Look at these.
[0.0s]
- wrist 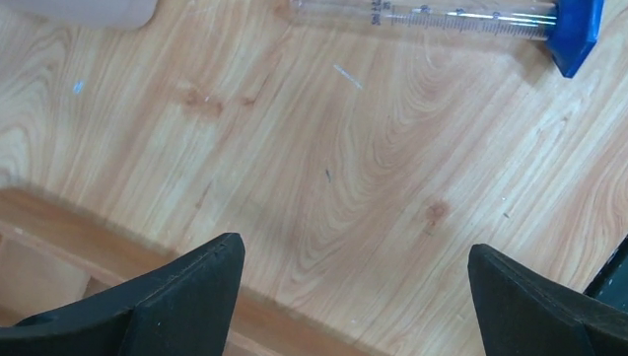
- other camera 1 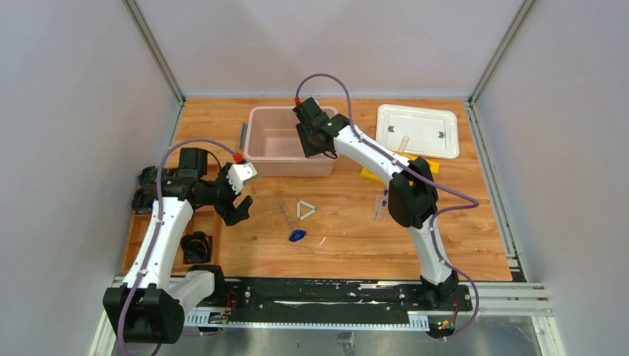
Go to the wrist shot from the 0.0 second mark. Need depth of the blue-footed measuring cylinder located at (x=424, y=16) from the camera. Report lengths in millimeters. 257 mm
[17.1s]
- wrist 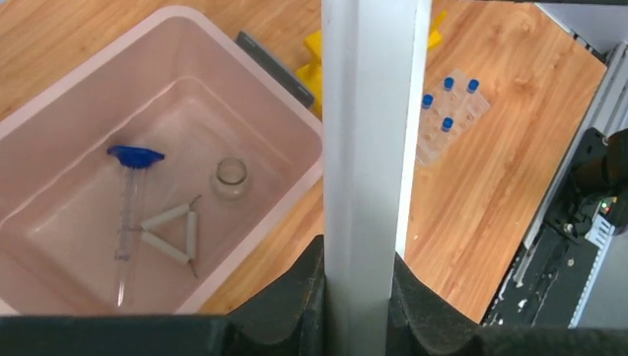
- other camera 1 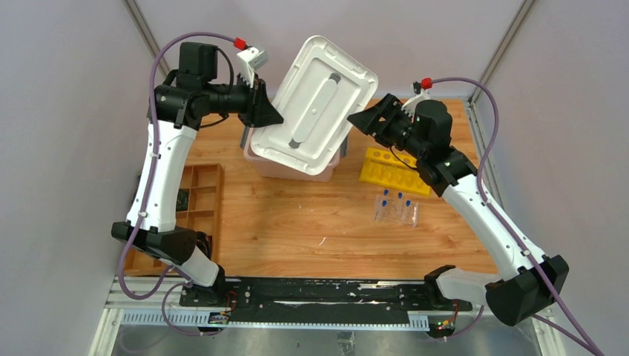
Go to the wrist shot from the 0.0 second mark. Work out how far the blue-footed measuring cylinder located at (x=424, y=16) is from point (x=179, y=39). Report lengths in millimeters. 154 mm
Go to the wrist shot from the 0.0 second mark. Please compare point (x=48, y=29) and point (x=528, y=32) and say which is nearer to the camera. point (x=528, y=32)
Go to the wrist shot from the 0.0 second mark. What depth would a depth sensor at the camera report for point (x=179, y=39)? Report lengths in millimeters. 282 mm
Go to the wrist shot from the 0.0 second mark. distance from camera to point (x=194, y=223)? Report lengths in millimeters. 294 mm
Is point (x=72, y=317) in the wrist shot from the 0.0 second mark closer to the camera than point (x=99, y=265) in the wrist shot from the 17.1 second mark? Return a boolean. true
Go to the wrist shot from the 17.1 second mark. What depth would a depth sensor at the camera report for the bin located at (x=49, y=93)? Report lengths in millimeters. 373 mm
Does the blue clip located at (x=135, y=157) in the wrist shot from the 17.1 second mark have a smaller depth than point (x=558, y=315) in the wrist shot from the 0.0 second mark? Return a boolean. false
